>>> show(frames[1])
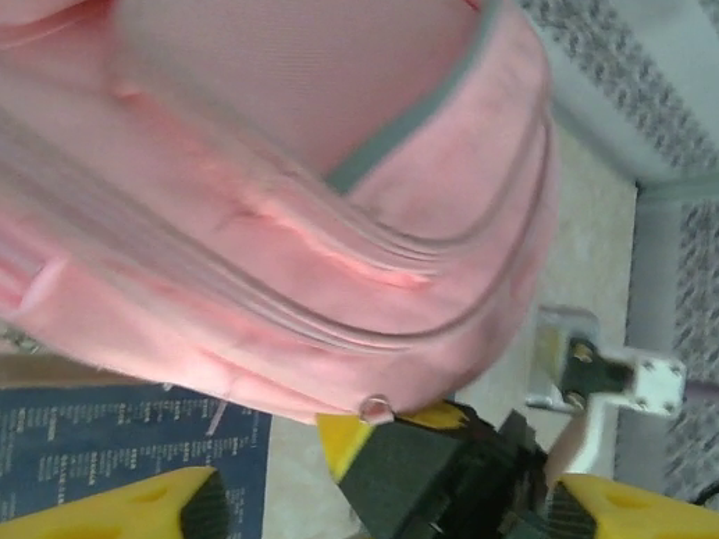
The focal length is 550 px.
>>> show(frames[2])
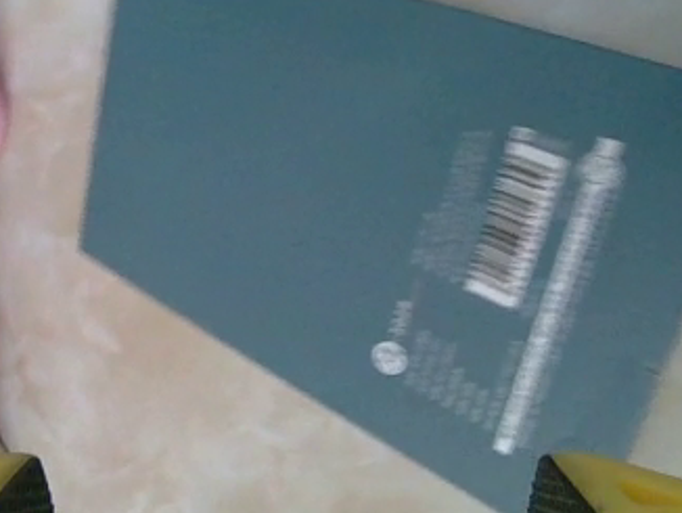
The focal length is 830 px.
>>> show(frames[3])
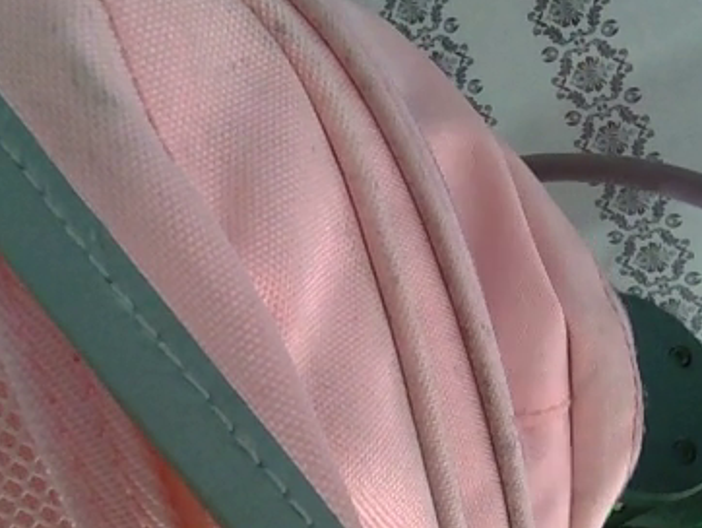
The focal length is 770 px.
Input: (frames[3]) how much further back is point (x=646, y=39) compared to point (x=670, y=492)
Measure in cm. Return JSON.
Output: {"value_cm": 46.3}
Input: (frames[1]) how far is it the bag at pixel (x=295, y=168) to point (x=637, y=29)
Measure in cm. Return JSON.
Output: {"value_cm": 51.9}
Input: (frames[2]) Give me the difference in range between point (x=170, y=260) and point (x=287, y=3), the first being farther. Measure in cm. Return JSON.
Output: {"value_cm": 3.6}
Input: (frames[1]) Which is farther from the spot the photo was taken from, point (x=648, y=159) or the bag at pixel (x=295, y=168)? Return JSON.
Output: {"value": "point (x=648, y=159)"}
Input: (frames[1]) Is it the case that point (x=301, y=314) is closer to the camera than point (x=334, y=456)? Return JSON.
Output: {"value": true}
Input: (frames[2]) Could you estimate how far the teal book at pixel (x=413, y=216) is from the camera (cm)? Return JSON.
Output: {"value_cm": 16.4}
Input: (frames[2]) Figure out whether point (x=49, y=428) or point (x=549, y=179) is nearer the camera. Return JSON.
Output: {"value": "point (x=549, y=179)"}
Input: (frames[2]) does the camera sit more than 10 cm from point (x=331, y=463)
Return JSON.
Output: {"value": true}
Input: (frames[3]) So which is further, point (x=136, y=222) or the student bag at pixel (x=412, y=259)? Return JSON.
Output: {"value": "student bag at pixel (x=412, y=259)"}
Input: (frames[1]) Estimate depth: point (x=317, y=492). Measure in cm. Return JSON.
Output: {"value_cm": 39.3}
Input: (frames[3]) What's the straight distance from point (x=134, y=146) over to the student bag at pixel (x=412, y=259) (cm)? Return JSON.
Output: {"value_cm": 4.8}
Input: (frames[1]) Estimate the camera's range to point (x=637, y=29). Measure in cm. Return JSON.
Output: {"value_cm": 54.7}
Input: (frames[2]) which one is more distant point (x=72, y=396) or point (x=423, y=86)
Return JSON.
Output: {"value": "point (x=72, y=396)"}
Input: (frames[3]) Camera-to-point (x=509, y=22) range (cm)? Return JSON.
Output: {"value_cm": 70.2}
